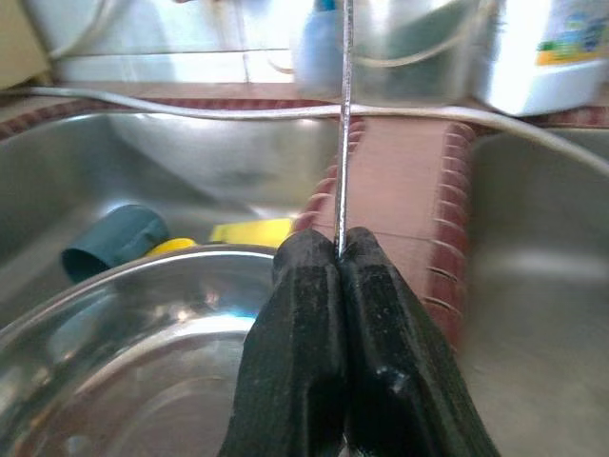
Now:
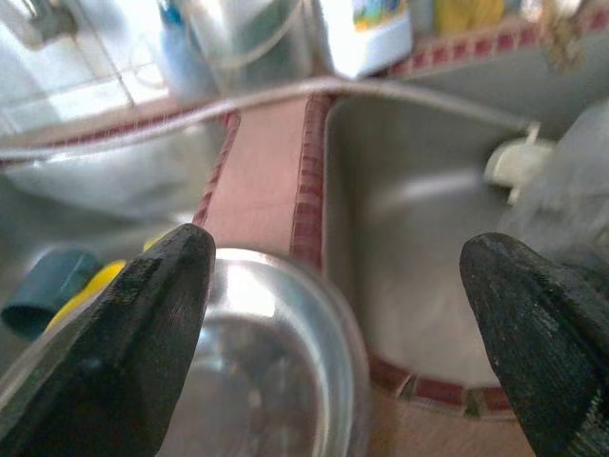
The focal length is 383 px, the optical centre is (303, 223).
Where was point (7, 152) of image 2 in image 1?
[116, 96]
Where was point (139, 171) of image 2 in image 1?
[235, 151]
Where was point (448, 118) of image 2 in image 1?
out of view
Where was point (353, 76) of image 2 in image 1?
[509, 112]
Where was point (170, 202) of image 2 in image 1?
[255, 192]
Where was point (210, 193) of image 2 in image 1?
[320, 199]
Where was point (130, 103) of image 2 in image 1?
[246, 80]
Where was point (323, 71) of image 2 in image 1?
[473, 98]
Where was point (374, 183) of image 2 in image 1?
[486, 239]
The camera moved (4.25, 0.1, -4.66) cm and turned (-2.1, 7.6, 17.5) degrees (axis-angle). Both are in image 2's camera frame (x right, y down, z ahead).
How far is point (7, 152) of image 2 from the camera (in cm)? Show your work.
Same point in image 1: (116, 96)
Lens distortion: small
Without the rotation = (116, 96) rotated by (2.1, -7.6, -17.5) degrees = (11, 145)
Parallax in y = 145 - 152 = -7 px, too small to triangulate
Estimated depth ~ 47.0 cm
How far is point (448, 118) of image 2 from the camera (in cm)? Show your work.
Same point in image 1: out of view, so can't triangulate
Estimated depth ~ 39.0 cm
